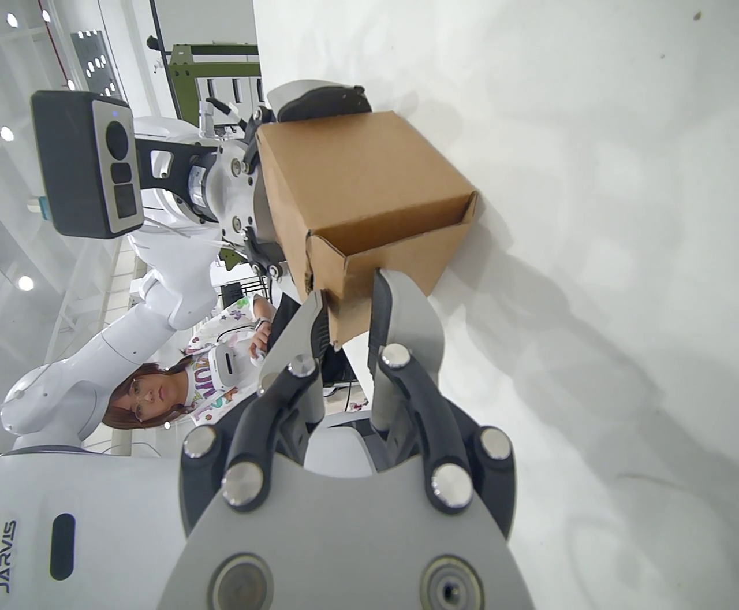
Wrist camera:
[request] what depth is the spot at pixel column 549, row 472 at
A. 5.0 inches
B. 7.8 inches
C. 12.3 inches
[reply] A
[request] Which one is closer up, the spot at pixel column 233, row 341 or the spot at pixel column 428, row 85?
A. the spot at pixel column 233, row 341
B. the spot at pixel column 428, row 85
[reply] B
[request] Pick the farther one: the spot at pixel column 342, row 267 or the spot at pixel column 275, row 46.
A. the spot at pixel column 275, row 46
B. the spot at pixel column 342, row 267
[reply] A
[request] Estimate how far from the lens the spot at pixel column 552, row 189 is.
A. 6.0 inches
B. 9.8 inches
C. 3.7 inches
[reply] C
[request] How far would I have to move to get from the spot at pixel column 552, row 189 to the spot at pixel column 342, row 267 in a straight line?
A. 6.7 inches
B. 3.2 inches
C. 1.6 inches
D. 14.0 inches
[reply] B
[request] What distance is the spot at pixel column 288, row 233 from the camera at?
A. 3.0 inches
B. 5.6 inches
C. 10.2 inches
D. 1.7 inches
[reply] B
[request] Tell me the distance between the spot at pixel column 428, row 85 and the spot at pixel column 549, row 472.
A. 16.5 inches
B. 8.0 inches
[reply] B
